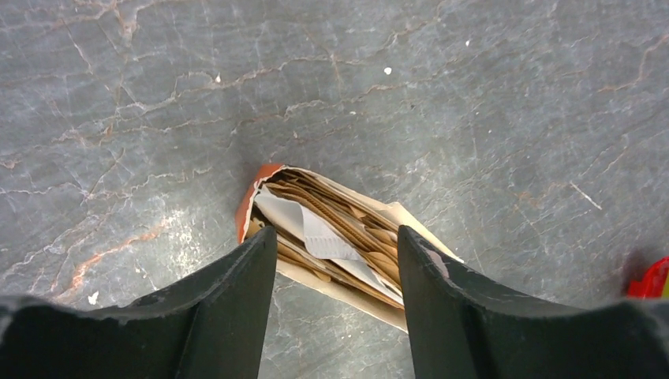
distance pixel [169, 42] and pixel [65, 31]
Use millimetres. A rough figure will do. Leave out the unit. 70
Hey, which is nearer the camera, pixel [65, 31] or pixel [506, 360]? pixel [506, 360]
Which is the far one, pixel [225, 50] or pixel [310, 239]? pixel [225, 50]
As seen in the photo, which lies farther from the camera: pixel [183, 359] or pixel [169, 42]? pixel [169, 42]
